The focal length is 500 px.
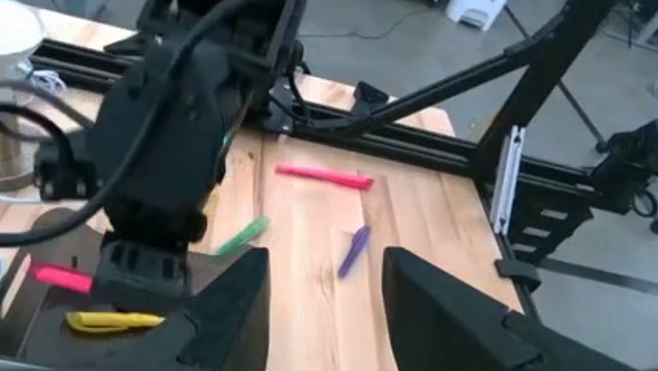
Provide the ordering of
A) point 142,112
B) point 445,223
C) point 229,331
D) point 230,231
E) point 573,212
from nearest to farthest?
point 229,331 → point 142,112 → point 230,231 → point 445,223 → point 573,212

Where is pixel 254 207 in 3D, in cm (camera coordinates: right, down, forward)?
(-9.1, 2.7, 59.7)

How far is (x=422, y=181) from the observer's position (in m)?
0.750

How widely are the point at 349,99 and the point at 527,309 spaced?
422mm

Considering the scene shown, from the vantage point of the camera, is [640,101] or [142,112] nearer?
[142,112]

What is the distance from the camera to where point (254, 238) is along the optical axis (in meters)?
0.562

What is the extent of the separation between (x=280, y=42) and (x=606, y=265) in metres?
2.340

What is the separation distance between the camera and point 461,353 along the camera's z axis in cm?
7.2

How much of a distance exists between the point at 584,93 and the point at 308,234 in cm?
354.2

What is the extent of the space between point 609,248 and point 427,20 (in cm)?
221.3

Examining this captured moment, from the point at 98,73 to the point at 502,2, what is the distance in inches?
150.15

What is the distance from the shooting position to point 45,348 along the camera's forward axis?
15.52 inches

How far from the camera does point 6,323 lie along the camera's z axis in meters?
0.356

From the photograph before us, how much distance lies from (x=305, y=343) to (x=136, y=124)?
12.77 inches

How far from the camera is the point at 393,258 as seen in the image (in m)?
0.103

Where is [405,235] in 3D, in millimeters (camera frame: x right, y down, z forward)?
(96, 64, 651)

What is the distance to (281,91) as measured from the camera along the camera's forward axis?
730 millimetres

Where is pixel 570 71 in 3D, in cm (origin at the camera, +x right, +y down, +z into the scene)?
(176.3, -83.4, 381.7)

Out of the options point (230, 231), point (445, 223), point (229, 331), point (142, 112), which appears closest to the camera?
point (229, 331)

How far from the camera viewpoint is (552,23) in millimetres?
647

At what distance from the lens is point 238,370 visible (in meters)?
0.068

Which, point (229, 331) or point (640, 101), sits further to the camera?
point (640, 101)

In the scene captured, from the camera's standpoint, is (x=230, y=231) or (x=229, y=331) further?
(x=230, y=231)
